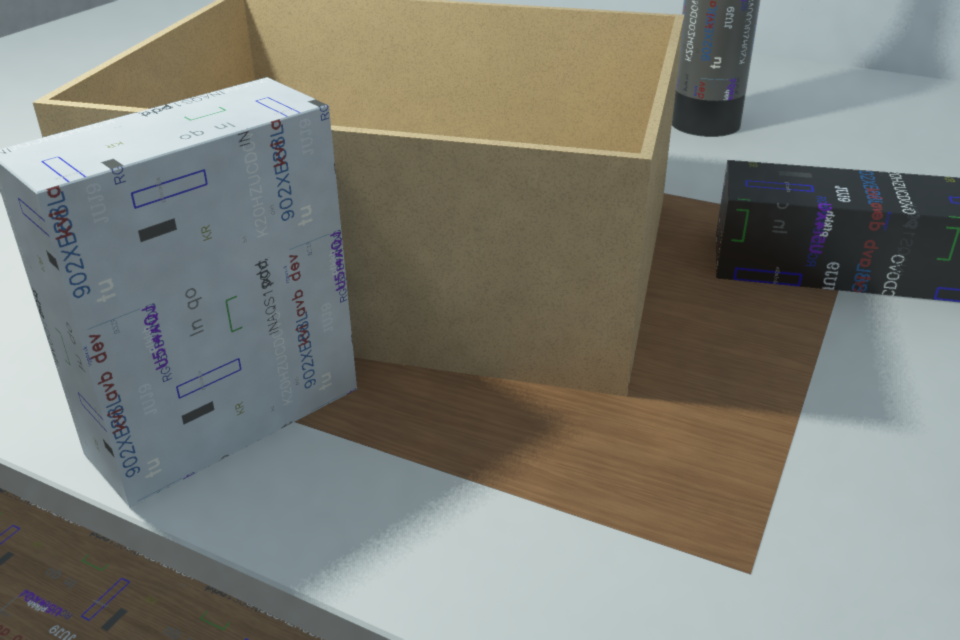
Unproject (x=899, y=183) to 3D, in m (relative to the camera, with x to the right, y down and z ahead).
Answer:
(0.328, -0.107, 0.728)

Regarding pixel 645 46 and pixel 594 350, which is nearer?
pixel 594 350

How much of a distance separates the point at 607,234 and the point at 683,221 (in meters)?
0.292

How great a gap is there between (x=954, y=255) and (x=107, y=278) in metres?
0.587

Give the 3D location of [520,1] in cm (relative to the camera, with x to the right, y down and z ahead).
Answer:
(5.8, -45.9, 134.3)

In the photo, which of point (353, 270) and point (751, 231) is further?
point (751, 231)

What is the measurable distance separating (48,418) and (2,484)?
48mm

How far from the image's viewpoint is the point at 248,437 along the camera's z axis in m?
0.577

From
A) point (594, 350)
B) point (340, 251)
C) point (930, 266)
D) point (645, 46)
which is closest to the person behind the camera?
point (340, 251)

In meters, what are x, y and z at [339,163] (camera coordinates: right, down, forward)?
(-0.087, -0.097, 0.576)

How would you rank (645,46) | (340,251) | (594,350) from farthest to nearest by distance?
(645,46)
(594,350)
(340,251)

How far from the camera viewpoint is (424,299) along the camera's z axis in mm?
617

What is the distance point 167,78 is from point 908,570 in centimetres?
62.9

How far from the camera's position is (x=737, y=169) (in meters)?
0.751

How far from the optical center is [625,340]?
59.6 cm

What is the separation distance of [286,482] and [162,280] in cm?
14.3

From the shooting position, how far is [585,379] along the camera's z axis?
62.0 cm

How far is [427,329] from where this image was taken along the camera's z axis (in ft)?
2.065

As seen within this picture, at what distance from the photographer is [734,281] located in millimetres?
742

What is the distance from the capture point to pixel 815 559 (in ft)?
1.647

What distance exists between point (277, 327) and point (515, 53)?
38.1 centimetres

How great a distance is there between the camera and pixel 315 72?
0.869 m

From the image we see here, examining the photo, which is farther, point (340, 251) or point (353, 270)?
point (353, 270)
